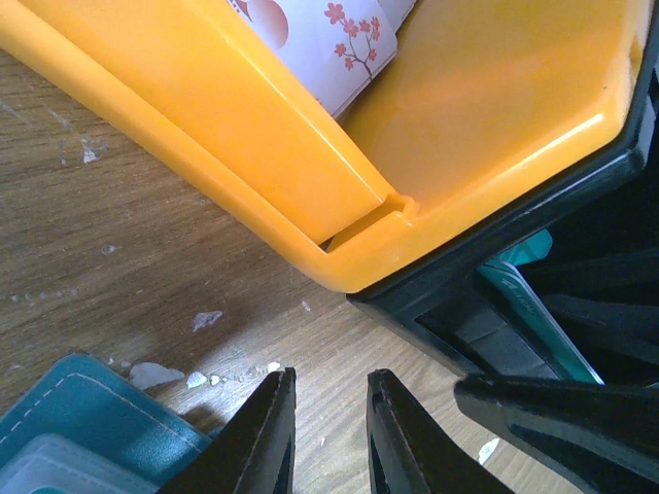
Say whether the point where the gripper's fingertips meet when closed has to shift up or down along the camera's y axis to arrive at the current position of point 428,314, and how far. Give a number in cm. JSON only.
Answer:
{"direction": "up", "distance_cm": 1.8}

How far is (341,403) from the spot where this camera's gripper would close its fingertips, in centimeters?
4.7

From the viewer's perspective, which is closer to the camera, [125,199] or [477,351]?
[125,199]

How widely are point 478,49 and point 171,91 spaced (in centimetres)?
7.3

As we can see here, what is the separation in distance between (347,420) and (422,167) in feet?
0.31

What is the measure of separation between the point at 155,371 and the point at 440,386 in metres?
0.12

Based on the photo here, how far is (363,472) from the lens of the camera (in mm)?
146

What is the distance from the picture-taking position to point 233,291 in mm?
112

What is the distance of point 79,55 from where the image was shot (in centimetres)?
6.1

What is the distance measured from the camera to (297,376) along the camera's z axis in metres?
0.13

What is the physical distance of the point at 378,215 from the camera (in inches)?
3.30

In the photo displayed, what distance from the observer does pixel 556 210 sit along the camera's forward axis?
8.1cm

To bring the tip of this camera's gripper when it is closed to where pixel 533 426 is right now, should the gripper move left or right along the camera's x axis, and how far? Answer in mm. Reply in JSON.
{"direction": "right", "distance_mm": 49}

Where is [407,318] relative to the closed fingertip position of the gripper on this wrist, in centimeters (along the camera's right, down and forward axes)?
(2.0, -1.7, 0.9)

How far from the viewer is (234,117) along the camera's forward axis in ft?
0.23

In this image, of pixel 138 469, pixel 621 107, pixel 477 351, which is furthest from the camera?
pixel 477 351

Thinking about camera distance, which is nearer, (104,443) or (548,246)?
(104,443)

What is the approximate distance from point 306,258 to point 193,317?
0.04 metres

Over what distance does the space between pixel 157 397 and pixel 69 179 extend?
0.06 m

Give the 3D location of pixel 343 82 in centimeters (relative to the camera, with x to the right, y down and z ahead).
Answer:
(0.4, -4.8, 11.5)

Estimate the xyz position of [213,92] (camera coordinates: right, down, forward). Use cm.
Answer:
(-1.9, -2.7, 6.7)

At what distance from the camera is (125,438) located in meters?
0.09

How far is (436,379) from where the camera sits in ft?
0.56

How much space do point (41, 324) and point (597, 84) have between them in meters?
0.12

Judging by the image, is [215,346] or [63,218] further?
[215,346]

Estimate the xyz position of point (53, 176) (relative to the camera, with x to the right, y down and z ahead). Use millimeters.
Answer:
(-59, -16, 85)

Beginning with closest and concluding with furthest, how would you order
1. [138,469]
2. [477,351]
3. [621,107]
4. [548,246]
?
[621,107], [138,469], [477,351], [548,246]
